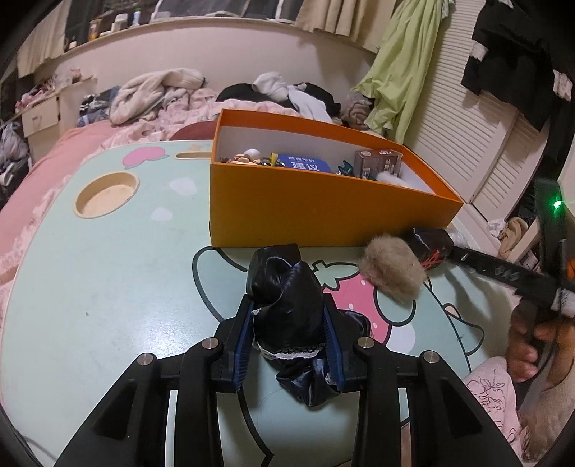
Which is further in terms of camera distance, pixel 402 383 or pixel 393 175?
pixel 393 175

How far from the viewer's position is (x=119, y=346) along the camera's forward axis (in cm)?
8.9

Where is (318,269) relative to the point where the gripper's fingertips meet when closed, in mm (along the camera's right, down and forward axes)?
(23, -15, 31)

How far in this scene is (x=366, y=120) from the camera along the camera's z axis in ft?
3.255

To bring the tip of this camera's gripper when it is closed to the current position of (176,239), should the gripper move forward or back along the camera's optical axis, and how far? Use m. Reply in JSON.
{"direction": "forward", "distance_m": 0.020}

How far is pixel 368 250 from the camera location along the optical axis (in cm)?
15.7

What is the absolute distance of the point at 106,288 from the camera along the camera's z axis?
0.108 meters

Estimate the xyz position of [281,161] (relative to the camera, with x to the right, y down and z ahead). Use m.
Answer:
(-0.006, -0.084, 0.213)

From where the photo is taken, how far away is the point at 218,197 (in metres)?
0.120

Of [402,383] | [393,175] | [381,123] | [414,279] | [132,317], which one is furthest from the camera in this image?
[381,123]

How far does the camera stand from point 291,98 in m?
0.935

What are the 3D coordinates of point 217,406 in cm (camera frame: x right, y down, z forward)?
(-3.5, 8.2, 8.5)

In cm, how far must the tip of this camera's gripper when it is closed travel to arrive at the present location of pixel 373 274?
7.1

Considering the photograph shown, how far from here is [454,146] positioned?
67.4cm

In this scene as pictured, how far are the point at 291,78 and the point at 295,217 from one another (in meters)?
1.339

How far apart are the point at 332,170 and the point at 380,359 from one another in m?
0.231

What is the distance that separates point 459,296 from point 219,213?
240 mm

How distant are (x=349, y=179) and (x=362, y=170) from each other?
0.144 metres

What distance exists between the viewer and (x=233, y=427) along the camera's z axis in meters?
0.079

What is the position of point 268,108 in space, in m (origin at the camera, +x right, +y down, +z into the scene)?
(-0.052, -0.371, 0.525)

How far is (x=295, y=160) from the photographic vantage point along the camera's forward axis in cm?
22.2

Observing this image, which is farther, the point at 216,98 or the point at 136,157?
the point at 216,98

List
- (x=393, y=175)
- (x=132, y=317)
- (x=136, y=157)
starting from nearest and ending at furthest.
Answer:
(x=132, y=317)
(x=136, y=157)
(x=393, y=175)

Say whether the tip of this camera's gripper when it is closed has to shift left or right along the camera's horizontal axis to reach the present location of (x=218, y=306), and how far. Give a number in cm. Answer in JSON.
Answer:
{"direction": "left", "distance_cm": 4.1}

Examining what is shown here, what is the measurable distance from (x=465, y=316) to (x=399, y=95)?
3.296ft

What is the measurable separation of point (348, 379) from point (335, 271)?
0.355ft

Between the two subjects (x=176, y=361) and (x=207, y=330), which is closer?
(x=176, y=361)
